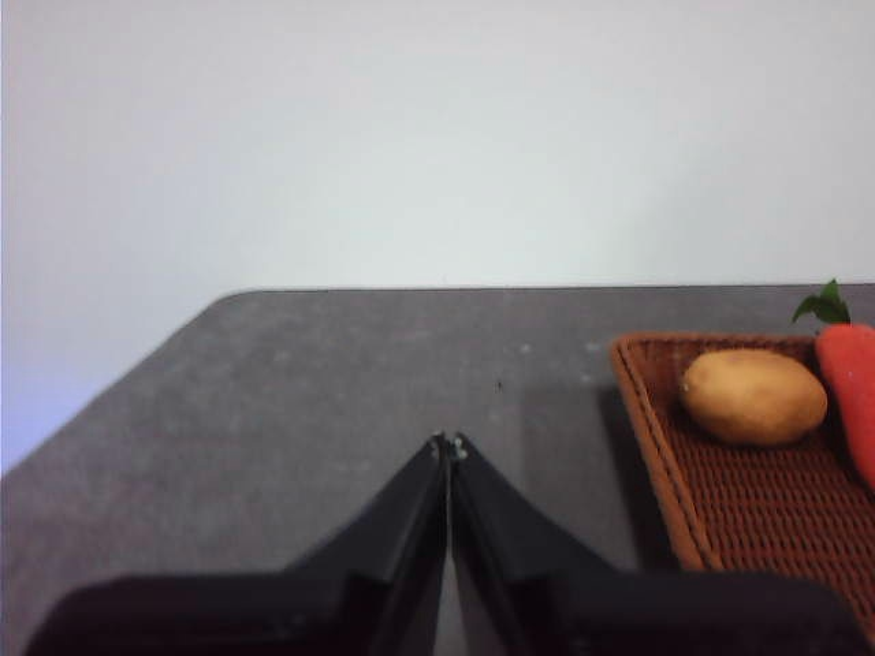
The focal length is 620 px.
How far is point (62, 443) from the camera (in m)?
0.449
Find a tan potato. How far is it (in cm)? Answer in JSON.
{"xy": [745, 395], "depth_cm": 38.8}
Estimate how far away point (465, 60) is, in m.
0.679
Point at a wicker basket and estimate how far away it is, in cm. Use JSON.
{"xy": [785, 511], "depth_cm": 35.6}
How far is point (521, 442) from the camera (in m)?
0.441
